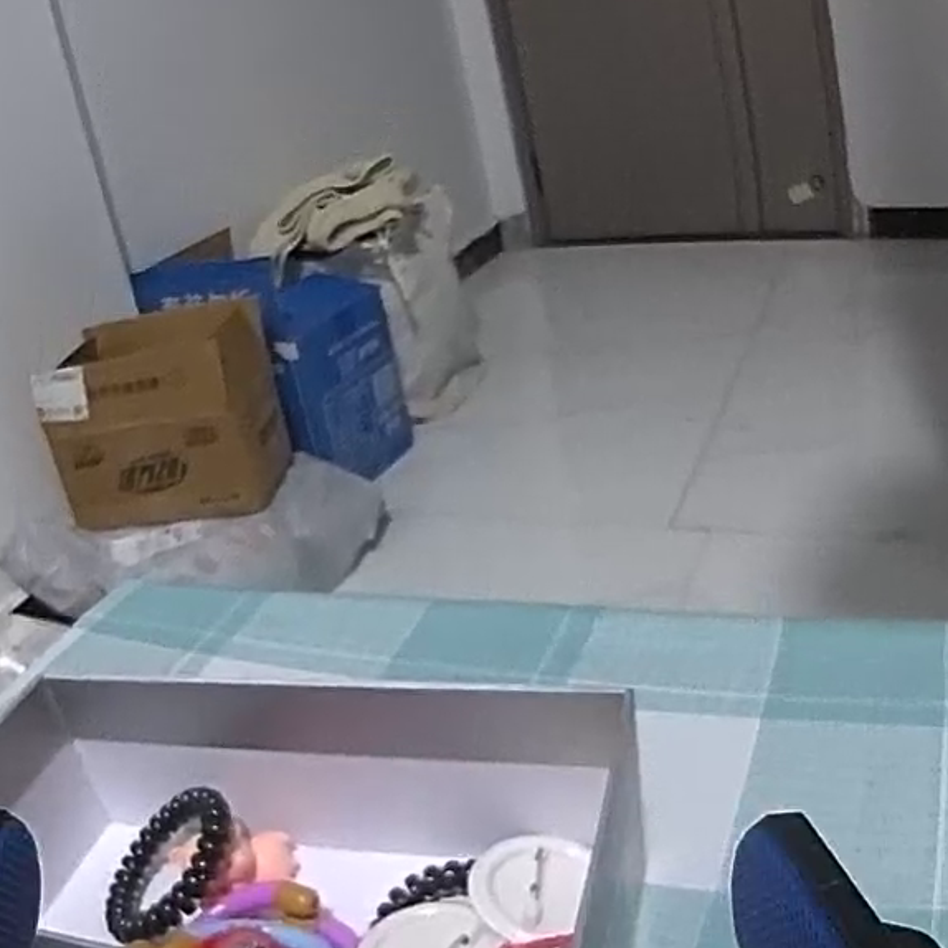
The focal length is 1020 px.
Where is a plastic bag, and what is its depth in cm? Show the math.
Pixel: (322, 522)
Opposite edges: (0, 554), (383, 516)
Apparent span = sqrt((383 - 0)^2 + (554 - 516)^2) = 385 px
True span: about 49.5 cm
Depth = focal length * true span / apparent span = 1020 * 49.5 / 385 = 131.1 cm
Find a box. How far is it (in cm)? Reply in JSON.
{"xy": [385, 783], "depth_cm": 27.7}
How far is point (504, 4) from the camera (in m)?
2.27
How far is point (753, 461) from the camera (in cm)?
133.9
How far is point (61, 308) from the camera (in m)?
1.29
